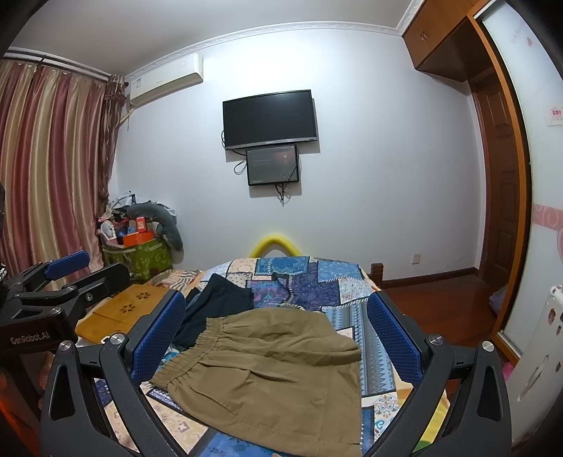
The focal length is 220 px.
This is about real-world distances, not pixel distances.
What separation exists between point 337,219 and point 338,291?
3.316 feet

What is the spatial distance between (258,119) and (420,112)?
56.15 inches

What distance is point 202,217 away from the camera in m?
1.833

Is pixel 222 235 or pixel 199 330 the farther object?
pixel 222 235

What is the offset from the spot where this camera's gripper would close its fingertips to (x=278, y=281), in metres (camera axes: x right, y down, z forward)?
(0.014, 0.167, 0.776)

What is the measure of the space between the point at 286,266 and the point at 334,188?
89.3 cm

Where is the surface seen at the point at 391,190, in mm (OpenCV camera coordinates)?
(954, -347, 1572)

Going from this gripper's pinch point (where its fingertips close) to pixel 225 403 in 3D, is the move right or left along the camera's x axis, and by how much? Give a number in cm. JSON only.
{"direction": "left", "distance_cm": 7.8}

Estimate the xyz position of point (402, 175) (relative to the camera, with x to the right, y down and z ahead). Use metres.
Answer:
(1.049, -0.475, 1.533)

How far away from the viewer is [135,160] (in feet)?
5.940

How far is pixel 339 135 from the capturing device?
1.542 m

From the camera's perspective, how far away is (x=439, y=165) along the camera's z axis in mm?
1453

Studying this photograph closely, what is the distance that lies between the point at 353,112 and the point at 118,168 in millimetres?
2382

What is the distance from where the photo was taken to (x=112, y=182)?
5.958 feet

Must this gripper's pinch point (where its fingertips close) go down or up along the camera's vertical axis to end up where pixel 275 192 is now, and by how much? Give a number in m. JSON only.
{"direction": "up", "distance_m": 0.361}

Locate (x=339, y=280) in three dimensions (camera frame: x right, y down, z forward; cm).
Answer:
(25.3, 18.5, 82.2)

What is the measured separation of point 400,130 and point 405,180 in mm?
433

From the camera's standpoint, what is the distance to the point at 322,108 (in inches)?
59.51

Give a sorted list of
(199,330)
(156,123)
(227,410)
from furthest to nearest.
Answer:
(156,123)
(199,330)
(227,410)

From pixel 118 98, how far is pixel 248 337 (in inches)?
102.98

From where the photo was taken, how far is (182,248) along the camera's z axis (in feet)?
6.295

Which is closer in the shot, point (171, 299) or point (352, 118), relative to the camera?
point (171, 299)

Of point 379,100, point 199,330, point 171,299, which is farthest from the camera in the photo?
point 379,100

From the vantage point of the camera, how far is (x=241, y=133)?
1.577 m

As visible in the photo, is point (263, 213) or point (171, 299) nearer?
point (171, 299)

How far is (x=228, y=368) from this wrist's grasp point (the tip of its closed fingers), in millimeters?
310

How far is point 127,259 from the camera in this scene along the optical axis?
1503 millimetres
